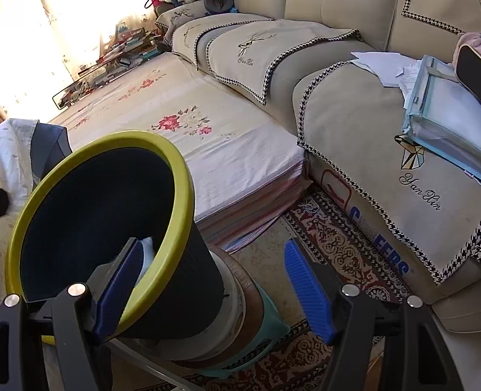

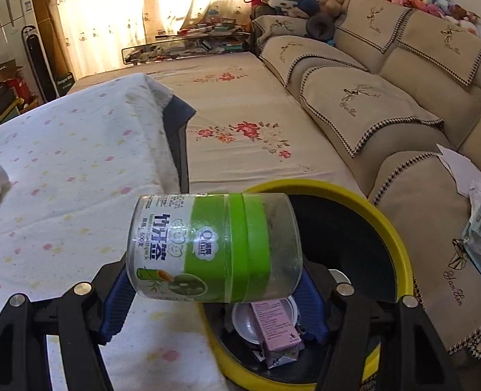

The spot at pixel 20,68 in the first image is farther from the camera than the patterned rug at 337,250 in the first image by 27.1 inches.
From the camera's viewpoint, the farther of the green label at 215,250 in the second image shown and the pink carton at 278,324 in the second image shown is the pink carton.
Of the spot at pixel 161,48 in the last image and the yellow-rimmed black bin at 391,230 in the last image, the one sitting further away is the spot at pixel 161,48 in the last image.
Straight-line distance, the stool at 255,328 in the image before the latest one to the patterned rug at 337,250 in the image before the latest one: 19.5 inches.
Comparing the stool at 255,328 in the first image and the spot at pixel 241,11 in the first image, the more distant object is the spot at pixel 241,11 in the first image.
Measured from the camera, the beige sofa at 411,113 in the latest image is 30.8 inches away.
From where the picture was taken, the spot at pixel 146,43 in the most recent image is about 81.0 inches away.
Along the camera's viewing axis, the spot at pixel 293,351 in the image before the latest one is 24.1 inches out.
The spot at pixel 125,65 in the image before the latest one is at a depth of 74.3 inches.
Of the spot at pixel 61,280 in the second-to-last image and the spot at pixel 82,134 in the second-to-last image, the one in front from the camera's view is the spot at pixel 61,280 in the second-to-last image.
